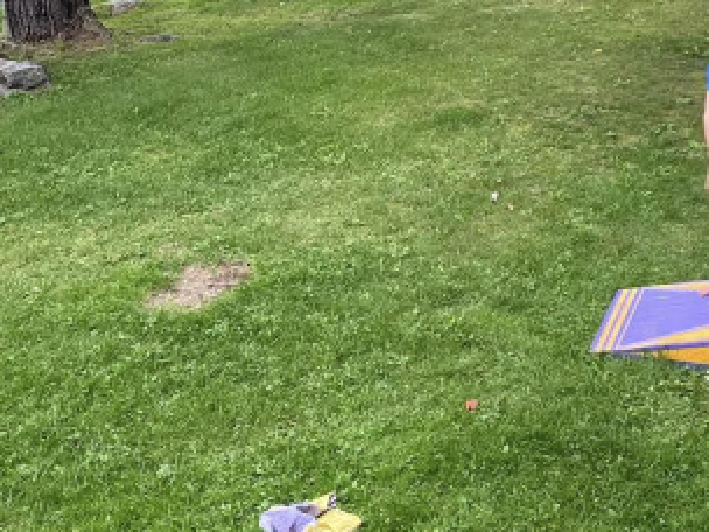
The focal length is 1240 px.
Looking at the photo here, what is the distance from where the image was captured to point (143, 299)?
19.5 feet

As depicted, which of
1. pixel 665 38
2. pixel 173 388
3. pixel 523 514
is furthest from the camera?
pixel 665 38

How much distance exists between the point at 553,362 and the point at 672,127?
3.12 metres

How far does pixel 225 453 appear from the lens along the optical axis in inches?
186

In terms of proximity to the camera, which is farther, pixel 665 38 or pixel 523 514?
pixel 665 38

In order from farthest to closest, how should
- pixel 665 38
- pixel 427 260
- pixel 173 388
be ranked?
pixel 665 38 → pixel 427 260 → pixel 173 388

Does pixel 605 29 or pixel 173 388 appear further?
pixel 605 29

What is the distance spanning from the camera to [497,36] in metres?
10.0

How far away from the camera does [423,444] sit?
4.63m

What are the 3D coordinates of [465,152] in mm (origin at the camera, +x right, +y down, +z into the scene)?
(678, -690, 7505)

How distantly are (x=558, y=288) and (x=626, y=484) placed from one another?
1.54m

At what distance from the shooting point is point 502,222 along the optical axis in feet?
21.3

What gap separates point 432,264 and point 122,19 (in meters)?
6.51

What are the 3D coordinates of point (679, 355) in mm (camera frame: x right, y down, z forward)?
(1327, 365, 5020)

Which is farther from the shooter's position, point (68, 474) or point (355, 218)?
point (355, 218)

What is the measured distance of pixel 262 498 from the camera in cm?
444

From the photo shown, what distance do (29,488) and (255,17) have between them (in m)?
7.41

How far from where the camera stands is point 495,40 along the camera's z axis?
989 centimetres

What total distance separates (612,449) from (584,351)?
693 millimetres

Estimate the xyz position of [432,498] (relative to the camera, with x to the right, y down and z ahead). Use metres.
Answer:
(0.27, 0.79, 4.34)

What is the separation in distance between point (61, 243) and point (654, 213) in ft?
10.3

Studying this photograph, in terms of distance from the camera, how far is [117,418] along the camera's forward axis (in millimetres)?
4999

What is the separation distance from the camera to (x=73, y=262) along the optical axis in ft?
21.0
